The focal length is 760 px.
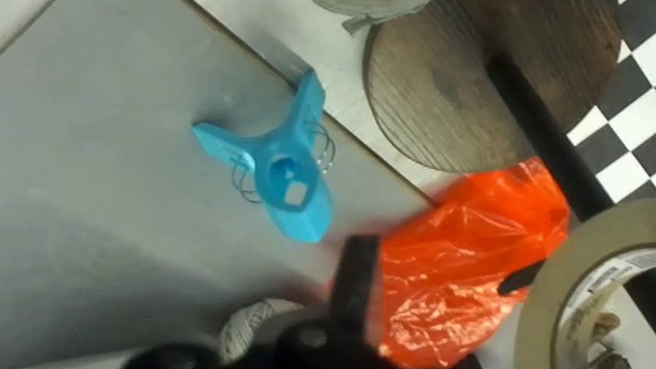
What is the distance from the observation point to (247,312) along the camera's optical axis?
0.556 meters

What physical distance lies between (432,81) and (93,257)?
25.3cm

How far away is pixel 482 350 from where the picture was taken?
67.4cm

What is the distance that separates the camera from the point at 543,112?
42.4 cm

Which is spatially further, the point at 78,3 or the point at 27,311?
the point at 27,311

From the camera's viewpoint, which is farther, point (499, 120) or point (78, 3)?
point (499, 120)

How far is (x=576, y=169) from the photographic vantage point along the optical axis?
384mm

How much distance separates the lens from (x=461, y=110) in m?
0.492

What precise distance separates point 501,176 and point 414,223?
7.3 centimetres

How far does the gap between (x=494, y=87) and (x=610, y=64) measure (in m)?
0.084

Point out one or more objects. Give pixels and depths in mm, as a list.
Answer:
- masking tape [650, 224]: 267 mm

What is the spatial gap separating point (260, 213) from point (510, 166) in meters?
0.178

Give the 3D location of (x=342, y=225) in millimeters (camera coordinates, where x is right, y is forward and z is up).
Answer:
(12, 551, -29)

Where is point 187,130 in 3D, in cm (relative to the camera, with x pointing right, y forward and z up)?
(-8.4, 47.7, 3.3)

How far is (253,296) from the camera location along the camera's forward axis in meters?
0.579

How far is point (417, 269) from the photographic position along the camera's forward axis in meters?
0.565

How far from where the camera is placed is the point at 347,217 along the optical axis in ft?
1.796

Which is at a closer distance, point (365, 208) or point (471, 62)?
point (471, 62)
